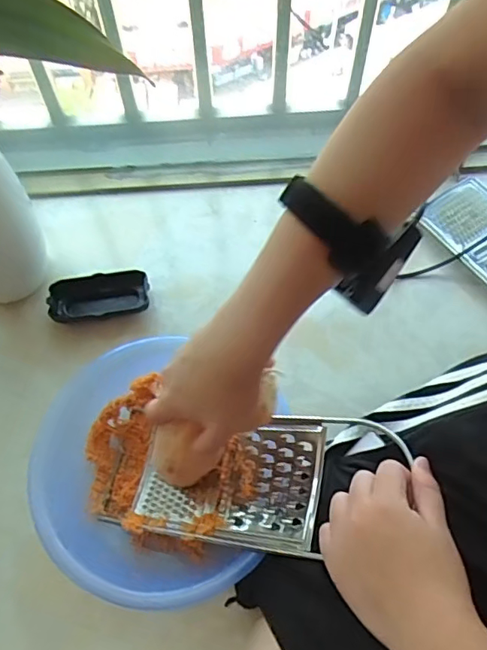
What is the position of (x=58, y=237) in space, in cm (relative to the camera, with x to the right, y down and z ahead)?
(-23.6, -11.2, 66.3)

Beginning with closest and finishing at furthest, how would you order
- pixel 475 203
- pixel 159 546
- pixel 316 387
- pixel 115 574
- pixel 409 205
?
pixel 409 205 → pixel 115 574 → pixel 159 546 → pixel 316 387 → pixel 475 203

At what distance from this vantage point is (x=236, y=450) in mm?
458

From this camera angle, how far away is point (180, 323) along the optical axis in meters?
0.602

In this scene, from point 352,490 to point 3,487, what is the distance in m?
0.344

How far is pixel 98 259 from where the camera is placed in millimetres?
648

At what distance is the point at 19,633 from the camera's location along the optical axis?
17.59 inches

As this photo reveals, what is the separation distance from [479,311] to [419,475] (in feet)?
0.991

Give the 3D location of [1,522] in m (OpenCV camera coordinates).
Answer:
(-0.229, 0.187, 0.490)

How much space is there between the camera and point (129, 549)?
468 mm

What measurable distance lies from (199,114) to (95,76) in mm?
148

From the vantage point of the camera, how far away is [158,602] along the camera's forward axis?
389mm

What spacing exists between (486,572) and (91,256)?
529mm

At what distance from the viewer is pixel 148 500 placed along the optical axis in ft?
1.560

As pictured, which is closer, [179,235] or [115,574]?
[115,574]

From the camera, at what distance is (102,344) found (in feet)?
1.903

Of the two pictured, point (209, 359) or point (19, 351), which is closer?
point (209, 359)

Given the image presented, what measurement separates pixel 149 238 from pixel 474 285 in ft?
1.315

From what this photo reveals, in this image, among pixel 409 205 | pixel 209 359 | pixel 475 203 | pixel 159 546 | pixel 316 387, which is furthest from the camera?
pixel 475 203

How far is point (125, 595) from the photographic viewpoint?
394 mm

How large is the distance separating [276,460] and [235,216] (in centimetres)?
34.0

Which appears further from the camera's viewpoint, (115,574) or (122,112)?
(122,112)

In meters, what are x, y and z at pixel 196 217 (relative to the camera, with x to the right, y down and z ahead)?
(-0.061, -0.139, 0.672)
